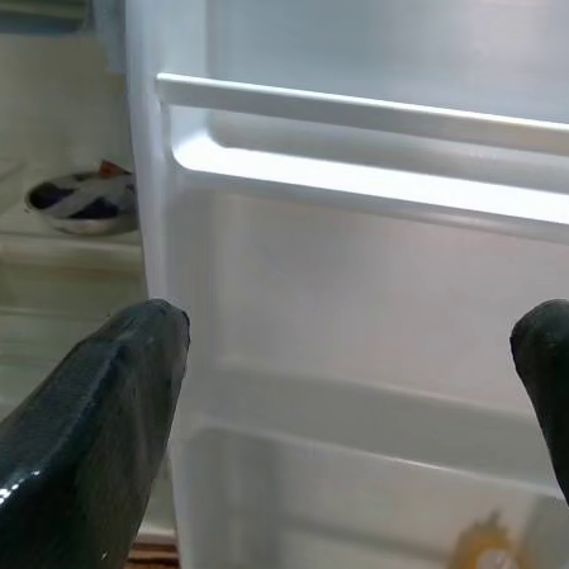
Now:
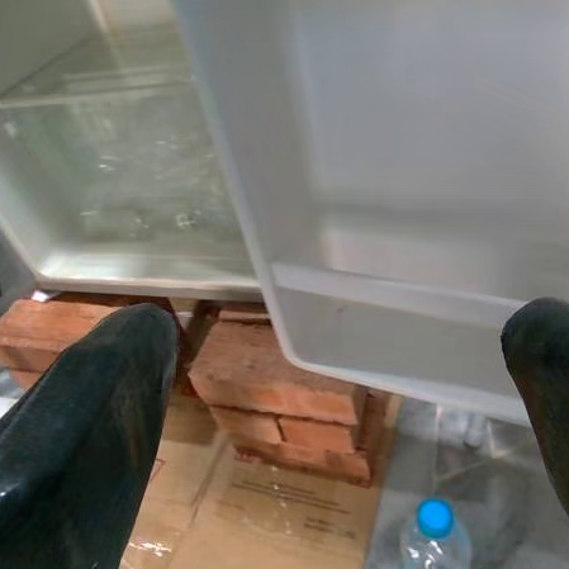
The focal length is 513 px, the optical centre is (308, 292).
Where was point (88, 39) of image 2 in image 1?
out of view
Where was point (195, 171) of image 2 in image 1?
hidden
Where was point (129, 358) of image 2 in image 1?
on the gripper
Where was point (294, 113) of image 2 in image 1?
[229, 456]
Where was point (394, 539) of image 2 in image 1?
out of view
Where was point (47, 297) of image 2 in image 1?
out of view
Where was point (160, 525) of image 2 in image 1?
out of view
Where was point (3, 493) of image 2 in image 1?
on the gripper
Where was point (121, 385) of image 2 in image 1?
on the gripper
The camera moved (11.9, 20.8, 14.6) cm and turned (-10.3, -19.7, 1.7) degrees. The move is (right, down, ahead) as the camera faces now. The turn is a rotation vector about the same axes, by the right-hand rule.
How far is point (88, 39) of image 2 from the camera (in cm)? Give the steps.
Match in image 1: out of view, so can't triangulate
Depth ≈ 81.0 cm
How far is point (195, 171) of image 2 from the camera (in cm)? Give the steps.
Match in image 1: hidden, so can't triangulate
Depth ≈ 66.3 cm
